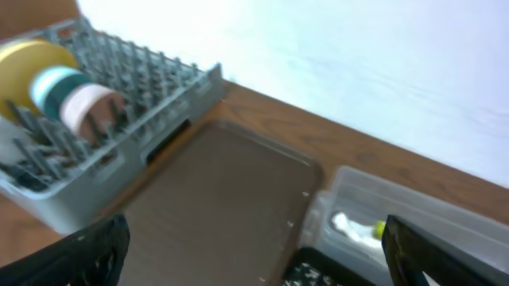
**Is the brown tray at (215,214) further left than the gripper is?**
yes

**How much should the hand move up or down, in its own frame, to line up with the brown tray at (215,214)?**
It's 23.8 centimeters down in the gripper's frame.

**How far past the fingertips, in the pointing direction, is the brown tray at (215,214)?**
29.2 centimeters or so.

